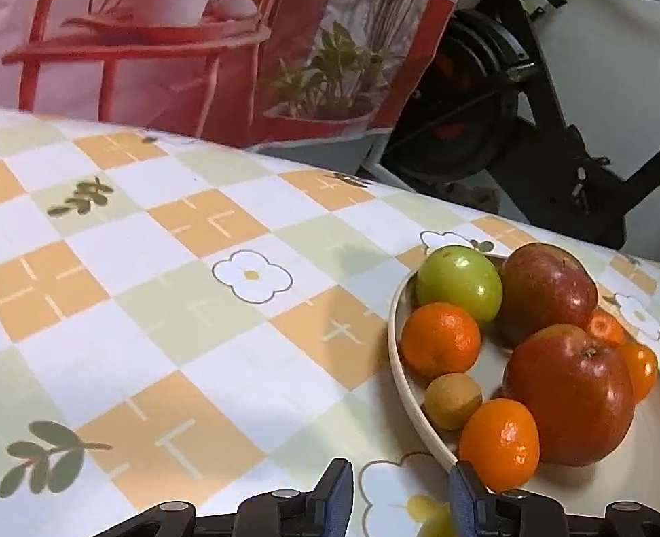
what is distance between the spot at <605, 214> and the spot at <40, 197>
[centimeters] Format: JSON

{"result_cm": 115.2}

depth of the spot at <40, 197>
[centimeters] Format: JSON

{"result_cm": 27.4}

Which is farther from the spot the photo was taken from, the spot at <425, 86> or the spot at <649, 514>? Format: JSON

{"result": "spot at <425, 86>"}

